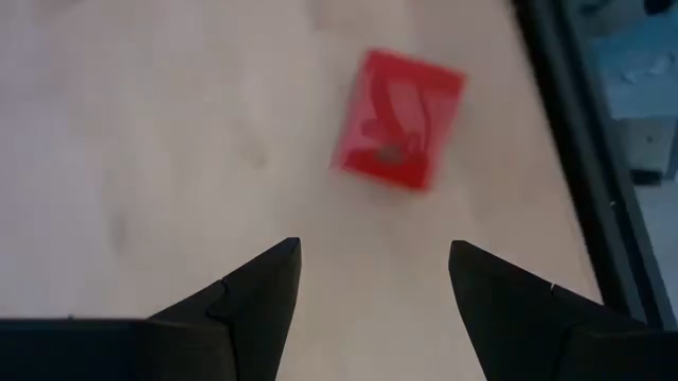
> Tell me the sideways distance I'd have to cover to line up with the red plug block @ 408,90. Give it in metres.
right by 0.019 metres
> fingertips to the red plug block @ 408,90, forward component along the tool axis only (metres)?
0.061 metres
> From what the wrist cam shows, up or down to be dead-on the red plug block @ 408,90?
up
